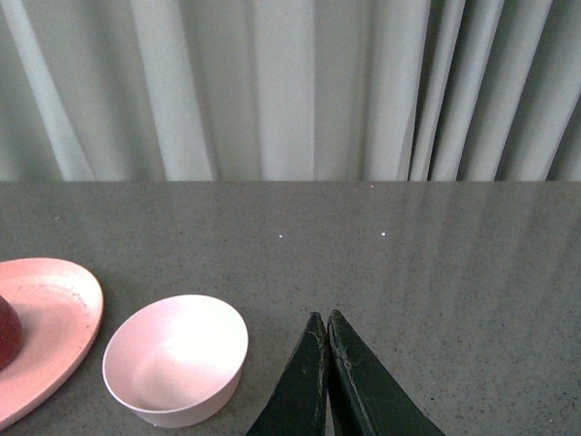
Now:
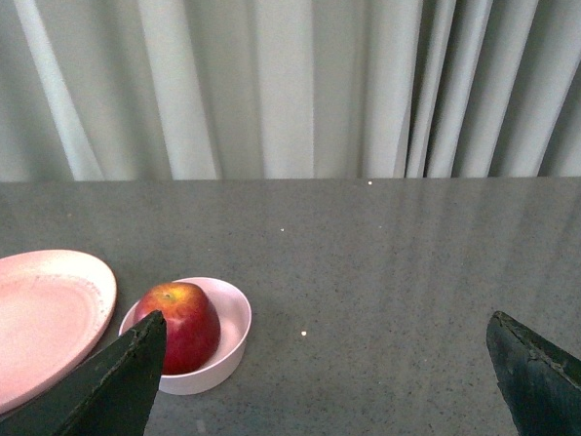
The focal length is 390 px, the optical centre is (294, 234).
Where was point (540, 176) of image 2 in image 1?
[549, 180]
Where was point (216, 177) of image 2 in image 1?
[212, 178]
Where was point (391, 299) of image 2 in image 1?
[396, 314]
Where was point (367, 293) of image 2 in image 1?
[371, 307]
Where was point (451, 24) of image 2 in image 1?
[460, 22]
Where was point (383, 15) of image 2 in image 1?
[389, 10]
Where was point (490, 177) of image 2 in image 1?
[497, 180]
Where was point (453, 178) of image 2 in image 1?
[459, 181]
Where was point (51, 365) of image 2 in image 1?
[30, 387]
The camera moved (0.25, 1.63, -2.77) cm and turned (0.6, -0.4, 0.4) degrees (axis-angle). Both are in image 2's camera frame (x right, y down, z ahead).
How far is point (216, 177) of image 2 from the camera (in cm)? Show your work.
Match in image 1: (212, 178)
Lens distortion: small
With the camera's turn undone = (212, 178) rotated by (-0.6, 0.4, -0.4) degrees = (215, 183)
Parallax in y = 183 - 177 = 6 px, too small to triangulate
Depth by eye ~ 75.4 cm
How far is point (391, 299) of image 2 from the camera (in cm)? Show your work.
Match in image 1: (396, 314)
Lens distortion: small
With the camera's turn undone = (396, 314) rotated by (-0.6, 0.4, -0.4) degrees = (400, 318)
Parallax in y = 318 - 299 = 19 px
Pixels from centre = 318 - 234 = 84 px
Depth = (focal length * move down - pixels from centre * move ahead) / parallax = (390 * 1.63 - 84 * (-2.77)) / 19 = (635.7 - (-232.68)) / 19 = 868.38 / 19 = 45.7 cm
